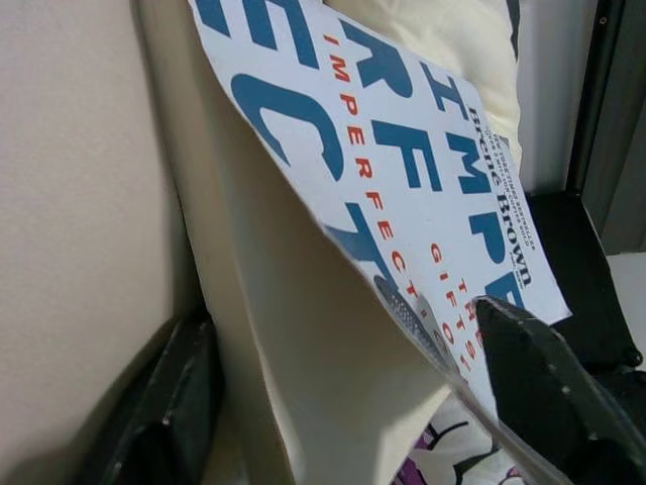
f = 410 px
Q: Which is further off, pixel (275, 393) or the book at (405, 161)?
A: The book at (405, 161).
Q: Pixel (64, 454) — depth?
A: 0.068 m.
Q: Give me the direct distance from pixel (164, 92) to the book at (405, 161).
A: 0.083 m.
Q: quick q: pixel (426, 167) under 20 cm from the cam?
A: Yes.
